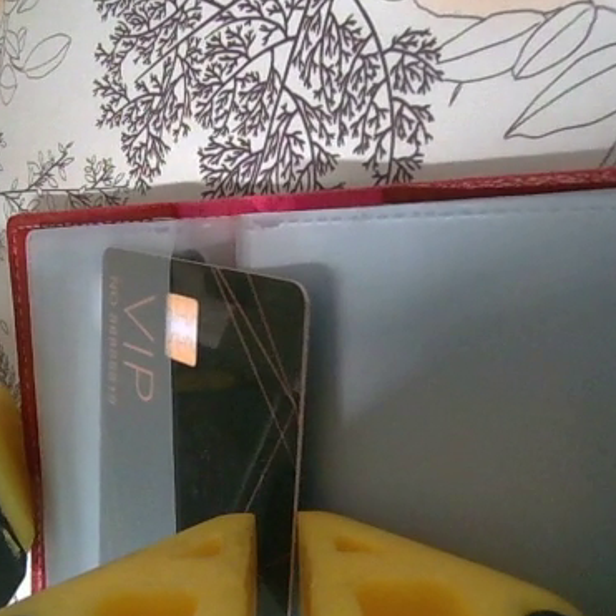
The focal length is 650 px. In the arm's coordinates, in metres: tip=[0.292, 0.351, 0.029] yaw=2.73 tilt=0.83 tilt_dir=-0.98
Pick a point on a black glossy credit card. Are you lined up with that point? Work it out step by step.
Black glossy credit card: at (231, 396)
Spot straight below the gripper: (338, 513)
Error right in the image: about -0.015 m
Error up in the image: about 0.019 m
Image right, in the arm's axes = (cos(yaw), sin(yaw)) = (cos(2.73), sin(2.73)) = (-0.916, 0.400)
Image up, in the arm's axes = (-sin(yaw), cos(yaw)) = (-0.400, -0.916)
Move = error right * image right + error up * image up = -0.015 * (-0.916, 0.400) + 0.019 * (-0.400, -0.916) = (0.006, -0.023) m
Goal = tip + move = (0.292, 0.351) + (0.006, -0.023) = (0.298, 0.328) m
Length of the move = sqrt(0.006^2 + (-0.023)^2) = 0.024 m
Lined up (within 0.02 m)? 0.024 >= 0.02, so no
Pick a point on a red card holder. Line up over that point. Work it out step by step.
Red card holder: at (513, 379)
Spot straight below the gripper: (338, 513)
Error right in the image: about 0.030 m
Error up in the image: about 0.025 m
Image right, in the arm's axes = (cos(yaw), sin(yaw)) = (cos(2.73), sin(2.73)) = (-0.916, 0.400)
Image up, in the arm's axes = (-sin(yaw), cos(yaw)) = (-0.400, -0.916)
Move = error right * image right + error up * image up = 0.030 * (-0.916, 0.400) + 0.025 * (-0.400, -0.916) = (-0.037, -0.011) m
Goal = tip + move = (0.292, 0.351) + (-0.037, -0.011) = (0.255, 0.340) m
Length of the move = sqrt((-0.037)^2 + (-0.011)^2) = 0.039 m
Already lined up (within 0.02 m)? 0.039 >= 0.02, so no
